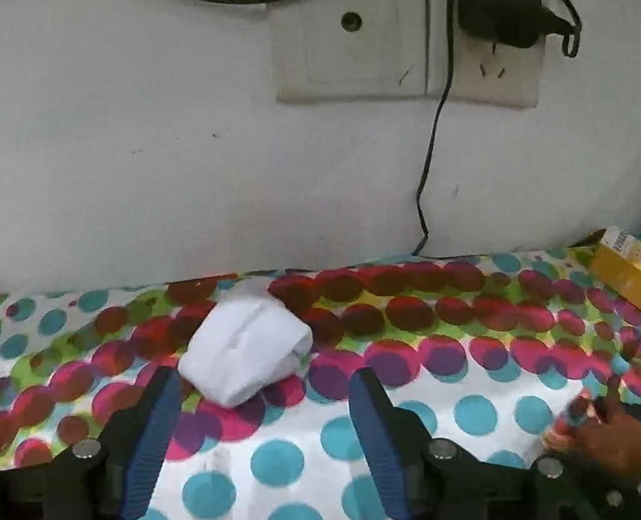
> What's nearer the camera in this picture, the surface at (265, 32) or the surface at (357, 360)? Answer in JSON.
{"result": "surface at (265, 32)"}
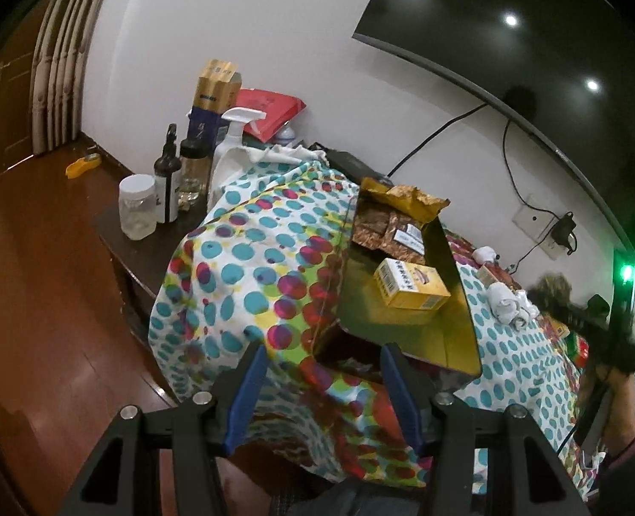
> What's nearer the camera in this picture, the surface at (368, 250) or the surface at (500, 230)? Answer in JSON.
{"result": "surface at (368, 250)"}
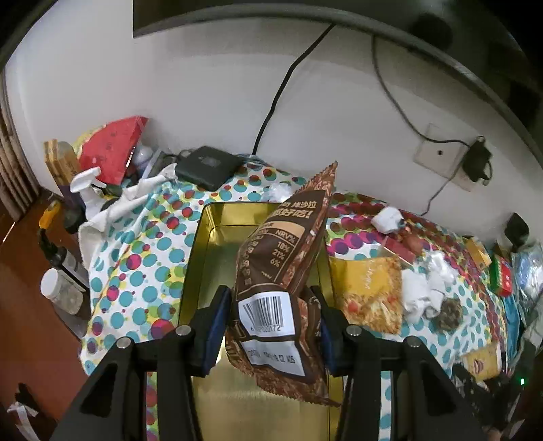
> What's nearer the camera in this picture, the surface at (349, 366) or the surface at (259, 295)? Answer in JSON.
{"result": "surface at (349, 366)"}
